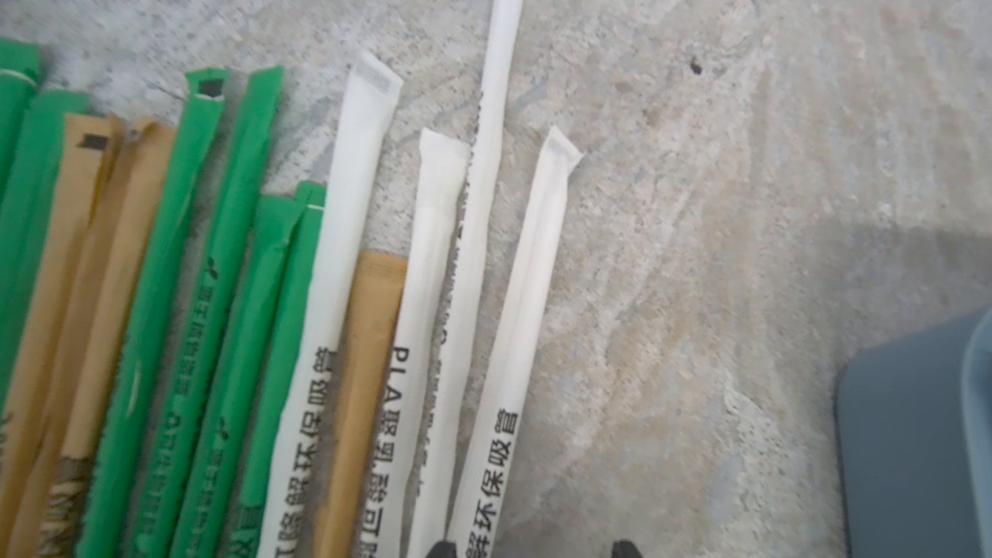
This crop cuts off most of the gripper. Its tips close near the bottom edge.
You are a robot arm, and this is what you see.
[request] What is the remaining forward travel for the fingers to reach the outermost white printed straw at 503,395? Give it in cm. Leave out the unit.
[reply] 3.4
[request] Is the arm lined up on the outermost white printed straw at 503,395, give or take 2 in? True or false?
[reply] True
